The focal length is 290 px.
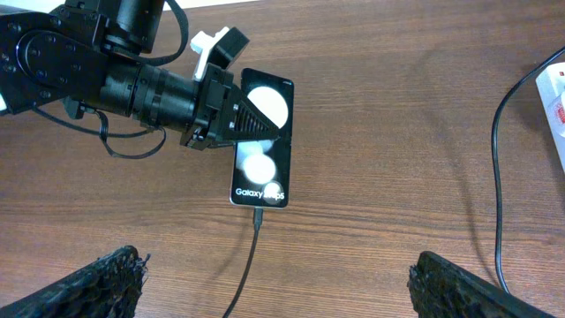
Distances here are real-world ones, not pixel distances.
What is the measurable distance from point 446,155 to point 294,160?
0.19 metres

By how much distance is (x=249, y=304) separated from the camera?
1.062ft

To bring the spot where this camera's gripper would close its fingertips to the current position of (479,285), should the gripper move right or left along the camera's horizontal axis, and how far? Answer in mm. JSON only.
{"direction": "right", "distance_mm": 48}

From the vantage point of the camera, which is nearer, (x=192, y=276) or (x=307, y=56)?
(x=192, y=276)

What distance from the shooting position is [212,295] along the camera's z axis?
1.098ft

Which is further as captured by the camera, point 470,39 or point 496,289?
point 470,39

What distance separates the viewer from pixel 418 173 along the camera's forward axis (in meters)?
0.35

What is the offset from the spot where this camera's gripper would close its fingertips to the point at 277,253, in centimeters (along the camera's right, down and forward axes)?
(-0.3, 7.8, 24.7)

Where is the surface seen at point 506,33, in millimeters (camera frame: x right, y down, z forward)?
(329, -182, 412)

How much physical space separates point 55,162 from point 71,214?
107mm

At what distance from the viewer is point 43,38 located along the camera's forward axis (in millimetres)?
177

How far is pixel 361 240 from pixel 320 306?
3.36 inches

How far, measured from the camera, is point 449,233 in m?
0.32

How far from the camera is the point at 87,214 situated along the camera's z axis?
1.343ft

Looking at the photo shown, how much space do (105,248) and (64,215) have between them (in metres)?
0.09

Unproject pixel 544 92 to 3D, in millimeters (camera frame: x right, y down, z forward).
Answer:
(332, -83, 356)

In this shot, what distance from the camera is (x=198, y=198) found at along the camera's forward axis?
0.39 m

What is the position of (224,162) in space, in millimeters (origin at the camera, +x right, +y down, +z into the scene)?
(-78, 7, 405)

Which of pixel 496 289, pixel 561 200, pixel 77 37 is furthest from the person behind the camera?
pixel 561 200

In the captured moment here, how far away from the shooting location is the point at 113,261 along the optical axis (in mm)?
81

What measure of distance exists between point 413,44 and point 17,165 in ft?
2.19

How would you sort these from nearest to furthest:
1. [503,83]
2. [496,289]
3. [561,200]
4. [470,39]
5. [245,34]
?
[496,289], [561,200], [503,83], [470,39], [245,34]

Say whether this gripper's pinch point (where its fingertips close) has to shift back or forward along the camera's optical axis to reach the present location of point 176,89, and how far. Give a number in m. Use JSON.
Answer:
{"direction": "forward", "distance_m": 0.169}

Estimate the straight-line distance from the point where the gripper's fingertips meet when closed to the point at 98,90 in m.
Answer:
0.22

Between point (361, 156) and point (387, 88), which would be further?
point (387, 88)

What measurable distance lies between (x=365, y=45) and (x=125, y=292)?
1.503ft

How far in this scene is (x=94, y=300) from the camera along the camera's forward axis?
0.07 m
